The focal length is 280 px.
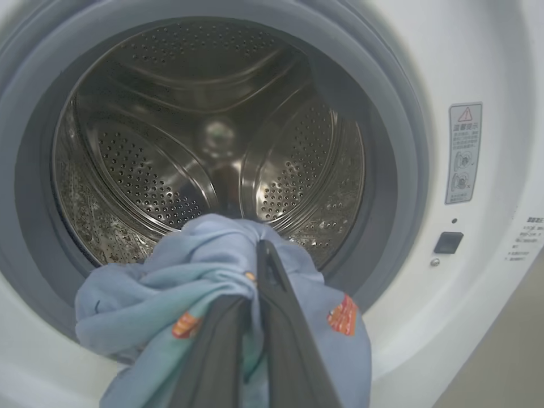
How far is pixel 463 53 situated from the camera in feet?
0.586

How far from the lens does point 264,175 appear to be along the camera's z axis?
539 mm

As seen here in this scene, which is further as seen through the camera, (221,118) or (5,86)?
(221,118)

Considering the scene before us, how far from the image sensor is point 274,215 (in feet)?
1.956

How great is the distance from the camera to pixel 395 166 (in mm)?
212

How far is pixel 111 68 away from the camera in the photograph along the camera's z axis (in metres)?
0.402

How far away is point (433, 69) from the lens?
7.12 inches

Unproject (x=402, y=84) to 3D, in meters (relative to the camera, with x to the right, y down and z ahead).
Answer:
(0.084, -0.077, 0.179)

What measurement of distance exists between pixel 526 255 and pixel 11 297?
442 mm

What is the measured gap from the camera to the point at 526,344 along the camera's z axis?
75.9cm

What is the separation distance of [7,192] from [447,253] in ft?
1.140

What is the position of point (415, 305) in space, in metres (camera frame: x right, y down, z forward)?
(0.148, 0.104, 0.291)

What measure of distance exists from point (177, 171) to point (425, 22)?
1.413 ft

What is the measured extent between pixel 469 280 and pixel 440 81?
0.192m

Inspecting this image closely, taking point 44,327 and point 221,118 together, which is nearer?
point 44,327

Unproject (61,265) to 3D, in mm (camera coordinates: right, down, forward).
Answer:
(-177, 52, 225)

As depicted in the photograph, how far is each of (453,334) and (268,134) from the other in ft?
1.250

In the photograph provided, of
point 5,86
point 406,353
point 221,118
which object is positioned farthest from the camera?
point 221,118

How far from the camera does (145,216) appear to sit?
0.538 m

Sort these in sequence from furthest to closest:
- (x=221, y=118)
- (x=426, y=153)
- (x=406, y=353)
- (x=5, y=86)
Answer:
(x=221, y=118)
(x=406, y=353)
(x=426, y=153)
(x=5, y=86)

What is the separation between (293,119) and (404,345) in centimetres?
36.9

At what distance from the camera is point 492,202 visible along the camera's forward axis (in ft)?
0.783

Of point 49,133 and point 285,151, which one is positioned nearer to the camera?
point 49,133
